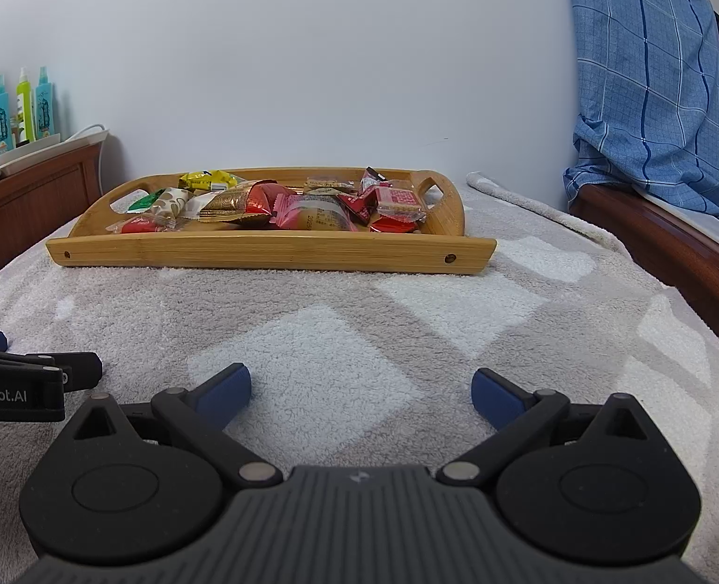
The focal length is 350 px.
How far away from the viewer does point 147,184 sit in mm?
371

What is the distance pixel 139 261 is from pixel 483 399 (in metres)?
0.256

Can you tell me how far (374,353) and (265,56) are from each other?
596 millimetres

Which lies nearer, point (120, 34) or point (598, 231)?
point (598, 231)

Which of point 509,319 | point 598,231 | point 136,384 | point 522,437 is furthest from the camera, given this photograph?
point 598,231

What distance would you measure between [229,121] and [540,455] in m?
0.690

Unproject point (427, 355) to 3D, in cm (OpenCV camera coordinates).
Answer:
(3.4, 3.2, 17.3)

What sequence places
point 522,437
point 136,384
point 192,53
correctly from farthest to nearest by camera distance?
1. point 192,53
2. point 136,384
3. point 522,437

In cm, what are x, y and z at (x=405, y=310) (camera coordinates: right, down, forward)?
(2.7, 1.1, 20.5)

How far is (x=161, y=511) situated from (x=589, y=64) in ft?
2.366

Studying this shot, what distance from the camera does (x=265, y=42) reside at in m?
0.498

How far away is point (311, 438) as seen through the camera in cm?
13.1

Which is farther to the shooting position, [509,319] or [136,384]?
[509,319]

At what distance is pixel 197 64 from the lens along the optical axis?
0.511m

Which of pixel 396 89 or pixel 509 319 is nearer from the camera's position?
pixel 509 319

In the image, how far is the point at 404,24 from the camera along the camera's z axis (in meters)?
0.479

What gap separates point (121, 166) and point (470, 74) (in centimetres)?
74.8

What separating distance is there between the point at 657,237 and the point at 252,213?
49.2 cm

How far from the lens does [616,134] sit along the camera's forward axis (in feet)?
1.454

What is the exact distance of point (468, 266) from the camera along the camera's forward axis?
0.769 ft

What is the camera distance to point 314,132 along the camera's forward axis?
0.590 m

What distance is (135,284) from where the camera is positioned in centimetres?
22.0

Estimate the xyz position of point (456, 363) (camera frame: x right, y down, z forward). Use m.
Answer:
(0.048, 0.036, 0.167)
